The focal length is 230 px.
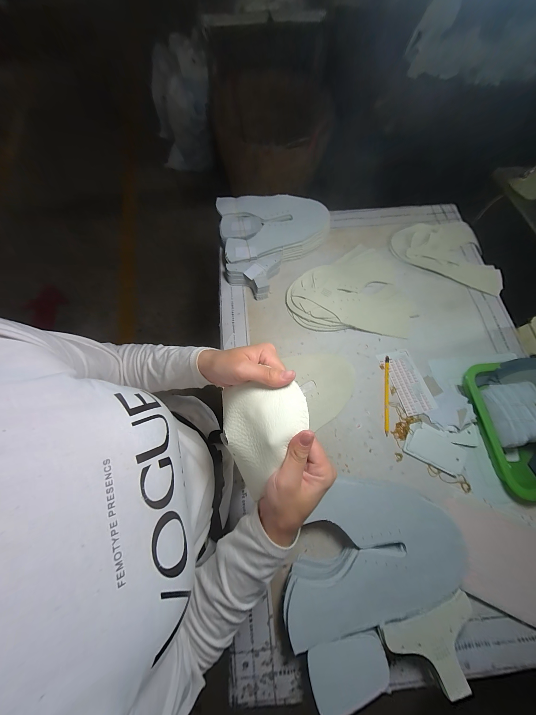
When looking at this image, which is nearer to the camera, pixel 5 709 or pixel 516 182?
pixel 5 709

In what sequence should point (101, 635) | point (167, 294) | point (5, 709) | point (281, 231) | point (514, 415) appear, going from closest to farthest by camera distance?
point (5, 709) → point (101, 635) → point (514, 415) → point (281, 231) → point (167, 294)

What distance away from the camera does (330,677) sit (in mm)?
313

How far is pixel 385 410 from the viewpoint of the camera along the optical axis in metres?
0.497

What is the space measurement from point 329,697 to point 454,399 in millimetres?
521

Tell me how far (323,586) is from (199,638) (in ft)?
0.668

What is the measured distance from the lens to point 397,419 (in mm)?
488

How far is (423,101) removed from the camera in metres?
1.168

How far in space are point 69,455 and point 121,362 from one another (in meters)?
0.202

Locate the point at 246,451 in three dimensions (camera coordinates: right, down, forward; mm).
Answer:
(-22, 97, 234)

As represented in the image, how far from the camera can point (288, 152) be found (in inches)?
49.57

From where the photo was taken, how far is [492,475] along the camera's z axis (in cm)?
45.6

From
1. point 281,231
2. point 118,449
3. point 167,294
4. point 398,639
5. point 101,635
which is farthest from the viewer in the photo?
point 167,294

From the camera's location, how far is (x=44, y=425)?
6.18 inches

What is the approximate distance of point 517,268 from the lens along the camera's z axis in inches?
29.10

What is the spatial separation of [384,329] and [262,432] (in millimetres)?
466

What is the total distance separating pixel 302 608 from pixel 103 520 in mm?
364

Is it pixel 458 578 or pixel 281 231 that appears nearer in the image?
pixel 458 578

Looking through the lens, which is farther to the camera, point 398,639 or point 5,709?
point 398,639

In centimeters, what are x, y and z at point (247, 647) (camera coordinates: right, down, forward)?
(-3.3, 47.2, 37.1)

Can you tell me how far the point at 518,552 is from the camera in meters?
0.412

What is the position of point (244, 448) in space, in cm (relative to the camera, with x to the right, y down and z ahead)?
(-2.5, 9.4, 23.6)

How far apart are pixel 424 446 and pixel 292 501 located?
40.3 cm
